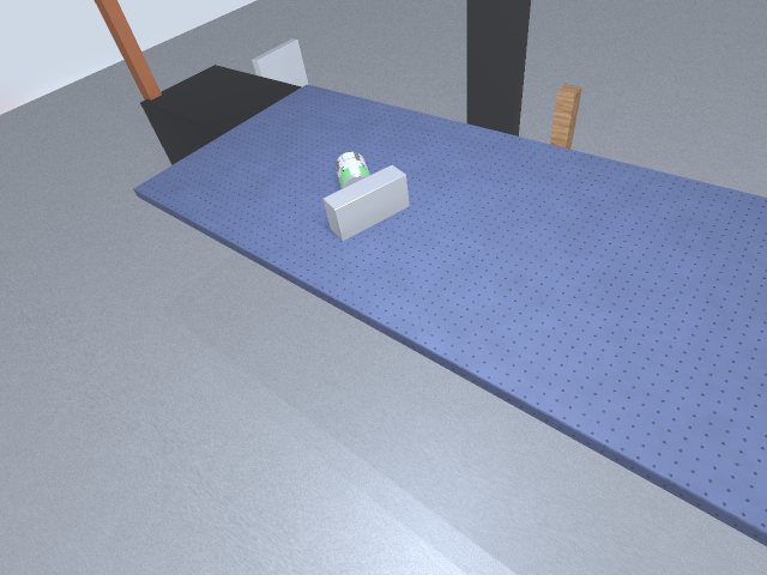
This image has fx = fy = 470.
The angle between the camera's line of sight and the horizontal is 46 deg.
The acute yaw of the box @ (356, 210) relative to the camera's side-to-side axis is 34 deg.
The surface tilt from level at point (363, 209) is 90 deg.
